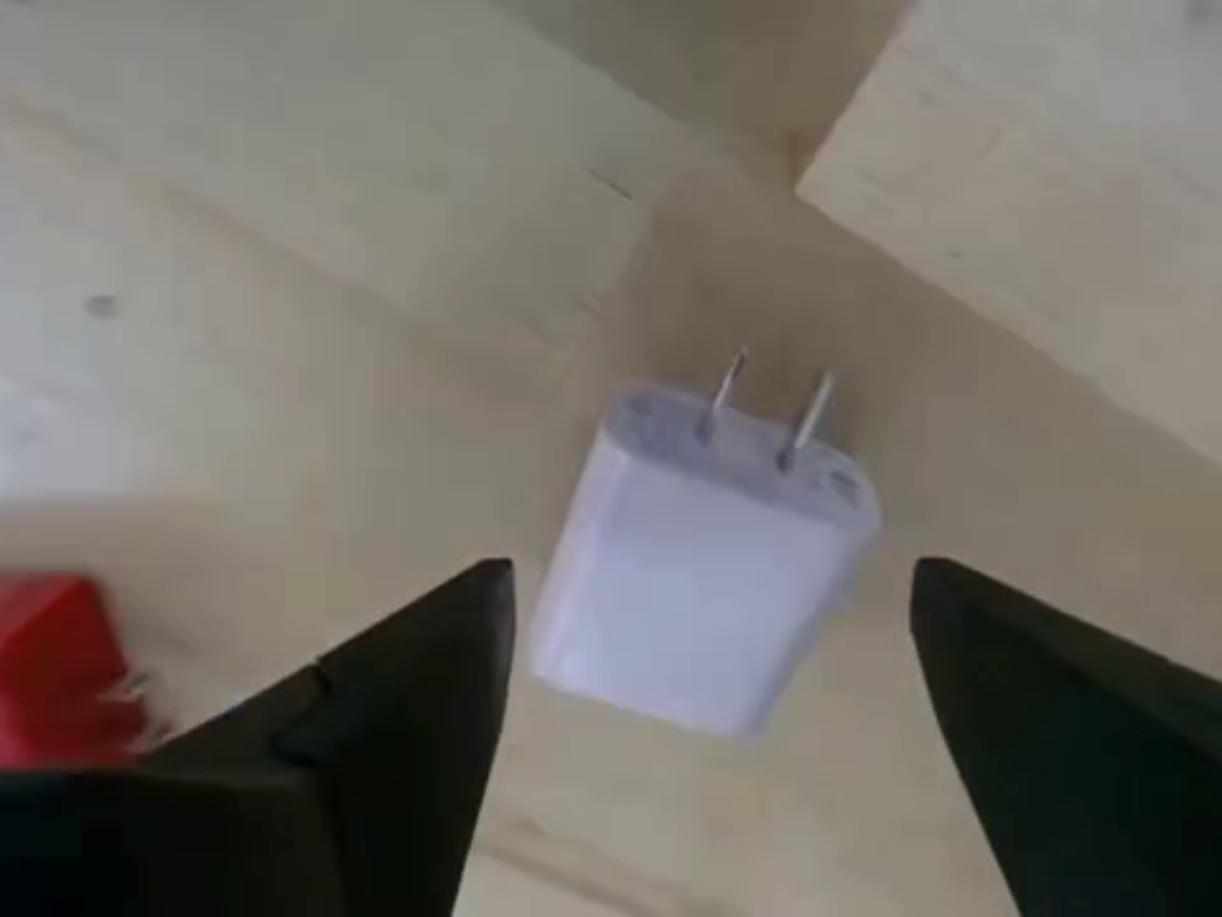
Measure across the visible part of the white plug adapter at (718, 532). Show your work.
True size ~ 4.3 cm
Edge pixels: (657, 717), (757, 417)
Size in the image = sqrt((757 - 657)**2 + (717 - 417)**2) = 316 px
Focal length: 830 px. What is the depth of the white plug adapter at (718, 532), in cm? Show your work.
Distance = focal length * true size / size in the image = 830 * 4.3 / 316 = 11.3 cm
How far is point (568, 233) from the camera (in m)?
0.114
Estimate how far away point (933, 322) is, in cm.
11.4
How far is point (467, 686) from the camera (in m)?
0.084
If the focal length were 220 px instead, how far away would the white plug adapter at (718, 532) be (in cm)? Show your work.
Distance = focal length * true size / size in the image = 220 * 4.3 / 316 = 3.0 cm
